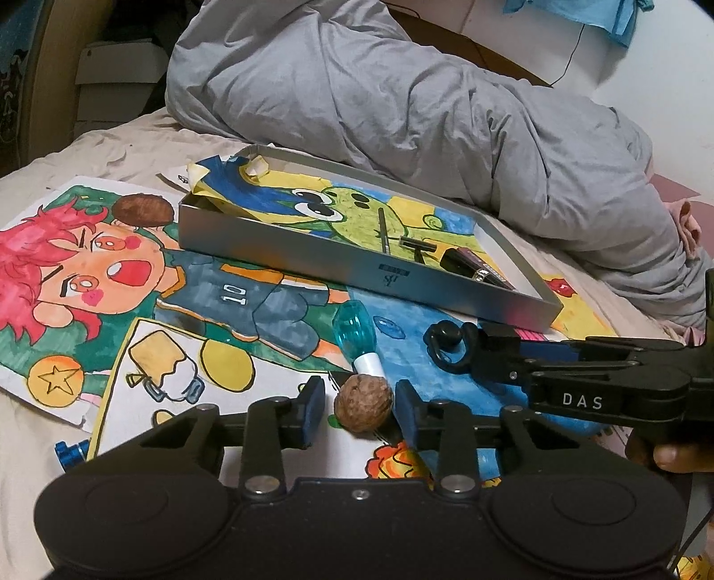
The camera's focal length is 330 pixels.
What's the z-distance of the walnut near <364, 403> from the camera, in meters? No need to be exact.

0.15 m

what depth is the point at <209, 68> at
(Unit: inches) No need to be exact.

18 in

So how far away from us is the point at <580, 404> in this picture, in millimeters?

131 mm

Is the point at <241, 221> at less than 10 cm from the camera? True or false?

False

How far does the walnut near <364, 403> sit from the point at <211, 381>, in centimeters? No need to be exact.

7 cm

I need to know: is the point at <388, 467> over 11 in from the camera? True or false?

False

